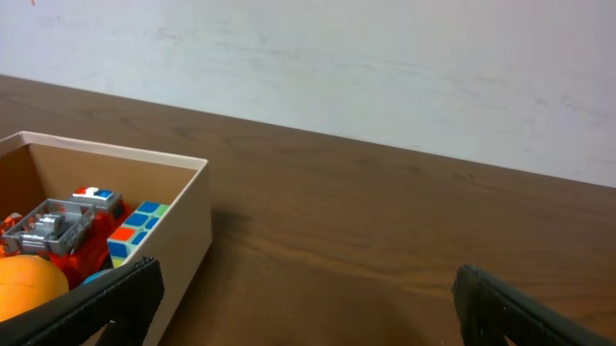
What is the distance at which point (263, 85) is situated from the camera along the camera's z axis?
1.955 feet

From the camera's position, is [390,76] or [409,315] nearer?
[409,315]

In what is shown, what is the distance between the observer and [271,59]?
569 mm

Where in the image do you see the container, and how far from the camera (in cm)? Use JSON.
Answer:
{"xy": [184, 231], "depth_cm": 25.7}

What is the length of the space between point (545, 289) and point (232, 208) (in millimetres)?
365

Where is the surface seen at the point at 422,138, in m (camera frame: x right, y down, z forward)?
(0.219, -0.062, 0.584)

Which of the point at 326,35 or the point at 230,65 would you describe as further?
the point at 230,65

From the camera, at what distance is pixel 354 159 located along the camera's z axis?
545 mm

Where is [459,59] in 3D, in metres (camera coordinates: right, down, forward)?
(0.254, -0.186, 0.510)

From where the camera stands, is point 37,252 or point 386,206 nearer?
point 37,252

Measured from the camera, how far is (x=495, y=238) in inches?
15.69

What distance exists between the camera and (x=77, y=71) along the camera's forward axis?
664mm

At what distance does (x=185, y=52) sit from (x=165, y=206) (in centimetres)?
41.5

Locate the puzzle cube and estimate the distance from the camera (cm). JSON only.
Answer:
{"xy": [136, 226], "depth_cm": 26.4}

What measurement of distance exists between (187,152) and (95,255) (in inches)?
10.45

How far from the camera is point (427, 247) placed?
1.213 ft

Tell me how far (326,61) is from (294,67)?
0.200ft

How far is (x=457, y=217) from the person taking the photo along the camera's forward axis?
429 mm

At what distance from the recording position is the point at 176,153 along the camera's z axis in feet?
1.617
